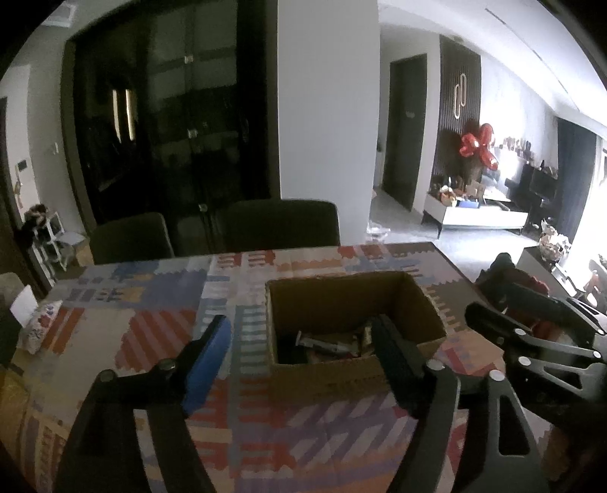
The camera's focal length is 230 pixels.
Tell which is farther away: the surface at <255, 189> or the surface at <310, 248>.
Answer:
surface at <255, 189>
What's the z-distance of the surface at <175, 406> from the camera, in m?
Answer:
0.062
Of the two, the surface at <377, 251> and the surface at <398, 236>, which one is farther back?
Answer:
surface at <398, 236>
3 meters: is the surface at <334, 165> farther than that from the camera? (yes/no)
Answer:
No
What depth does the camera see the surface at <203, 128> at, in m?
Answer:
1.158
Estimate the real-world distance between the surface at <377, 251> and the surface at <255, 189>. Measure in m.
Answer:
0.990
